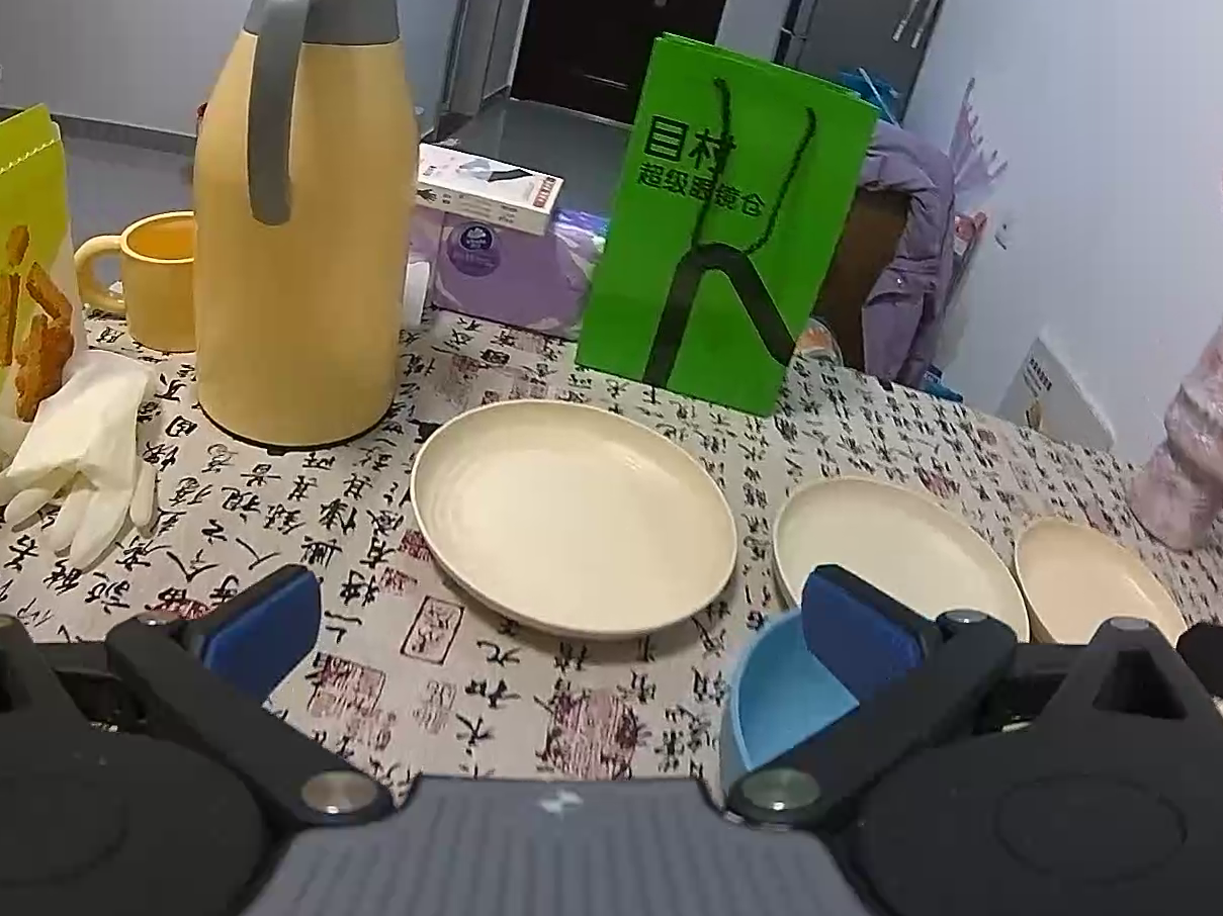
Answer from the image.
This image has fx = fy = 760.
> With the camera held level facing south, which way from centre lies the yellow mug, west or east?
East
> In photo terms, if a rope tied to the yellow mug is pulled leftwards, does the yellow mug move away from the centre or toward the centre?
Away from the centre
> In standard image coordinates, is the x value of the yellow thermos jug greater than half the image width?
No
